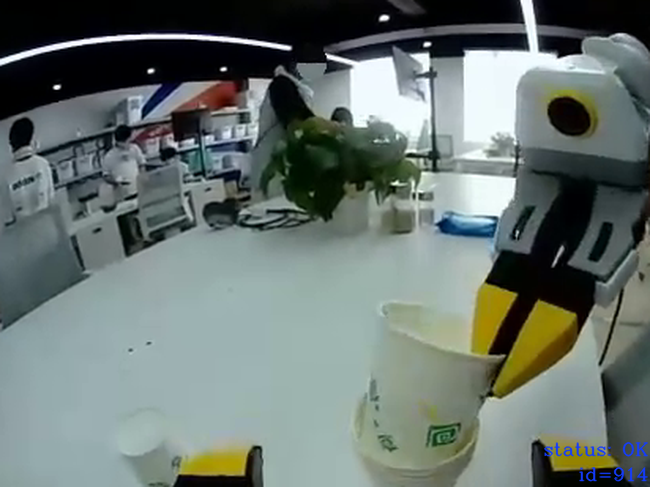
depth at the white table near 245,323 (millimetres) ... 489
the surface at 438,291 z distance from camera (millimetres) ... 515
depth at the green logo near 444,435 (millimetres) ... 129
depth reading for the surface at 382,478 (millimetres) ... 148
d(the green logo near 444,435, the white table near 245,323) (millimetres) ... 402
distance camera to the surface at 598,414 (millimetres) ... 215
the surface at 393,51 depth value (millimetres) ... 1889
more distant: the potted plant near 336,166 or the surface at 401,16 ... surface at 401,16
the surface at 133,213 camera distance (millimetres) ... 2671
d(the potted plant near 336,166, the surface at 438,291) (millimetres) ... 376
